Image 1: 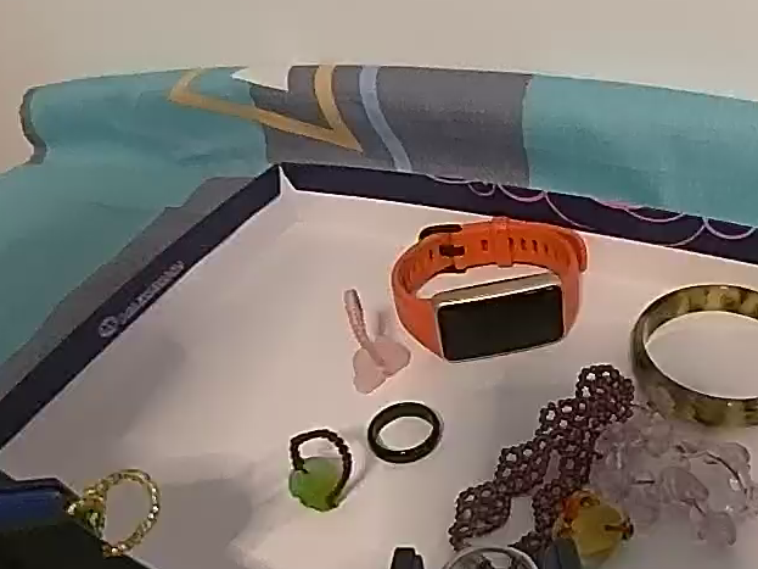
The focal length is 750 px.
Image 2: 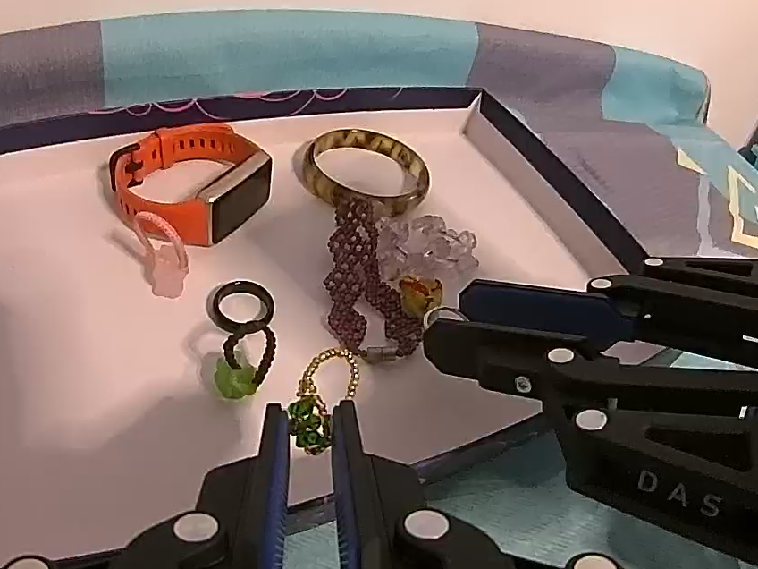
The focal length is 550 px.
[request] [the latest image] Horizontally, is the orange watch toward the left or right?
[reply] left
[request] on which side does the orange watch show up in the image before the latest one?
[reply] right
